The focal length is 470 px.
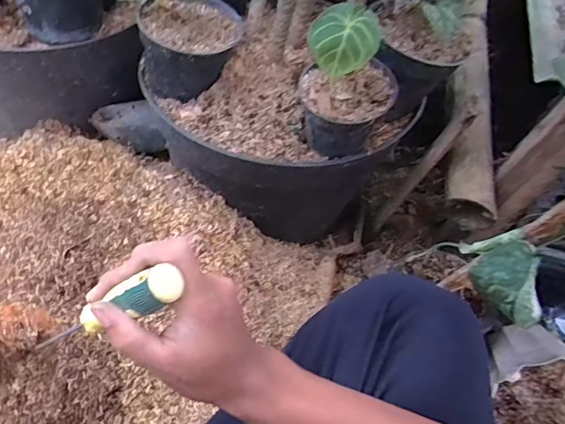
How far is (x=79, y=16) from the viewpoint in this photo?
0.544 m

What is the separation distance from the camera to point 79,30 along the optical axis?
0.553m

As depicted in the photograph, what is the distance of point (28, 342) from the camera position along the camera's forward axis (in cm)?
38.0

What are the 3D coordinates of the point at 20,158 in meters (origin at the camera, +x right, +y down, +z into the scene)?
(-0.383, -0.080, 0.627)

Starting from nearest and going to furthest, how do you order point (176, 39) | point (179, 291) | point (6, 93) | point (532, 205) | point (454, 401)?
point (179, 291)
point (454, 401)
point (176, 39)
point (6, 93)
point (532, 205)

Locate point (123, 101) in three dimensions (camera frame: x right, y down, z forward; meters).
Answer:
(-0.244, -0.168, 0.683)

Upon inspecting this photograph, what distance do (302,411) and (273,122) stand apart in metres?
0.355

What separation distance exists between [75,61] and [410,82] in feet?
1.341

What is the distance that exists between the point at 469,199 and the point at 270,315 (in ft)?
0.919

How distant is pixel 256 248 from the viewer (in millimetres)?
640

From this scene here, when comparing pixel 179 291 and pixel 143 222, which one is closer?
pixel 179 291

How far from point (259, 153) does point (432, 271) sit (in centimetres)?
32.2

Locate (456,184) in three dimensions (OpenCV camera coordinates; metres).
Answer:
(0.208, -0.034, 0.632)

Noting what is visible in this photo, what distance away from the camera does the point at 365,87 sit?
0.521 m

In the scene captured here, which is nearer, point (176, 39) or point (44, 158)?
point (176, 39)

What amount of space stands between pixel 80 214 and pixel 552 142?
1.850 ft

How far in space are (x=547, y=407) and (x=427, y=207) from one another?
33.4 centimetres

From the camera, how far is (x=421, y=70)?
21.99 inches

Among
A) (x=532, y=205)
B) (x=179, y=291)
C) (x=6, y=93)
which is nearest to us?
(x=179, y=291)

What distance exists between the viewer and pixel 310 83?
521mm

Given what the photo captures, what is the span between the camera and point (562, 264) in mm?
705

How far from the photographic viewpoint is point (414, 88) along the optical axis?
58.8 cm
